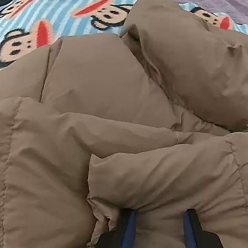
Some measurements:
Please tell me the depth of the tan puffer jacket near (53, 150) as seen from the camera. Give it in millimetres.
Close to 104 mm.
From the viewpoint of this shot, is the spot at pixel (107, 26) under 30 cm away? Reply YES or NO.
YES
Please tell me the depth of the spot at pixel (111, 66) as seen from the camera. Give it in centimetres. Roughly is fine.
The depth is 14 cm.
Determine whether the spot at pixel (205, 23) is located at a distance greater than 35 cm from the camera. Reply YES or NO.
NO
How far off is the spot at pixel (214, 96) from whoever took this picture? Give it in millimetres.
Close to 138 mm.
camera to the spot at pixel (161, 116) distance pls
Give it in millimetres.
130 mm or so.
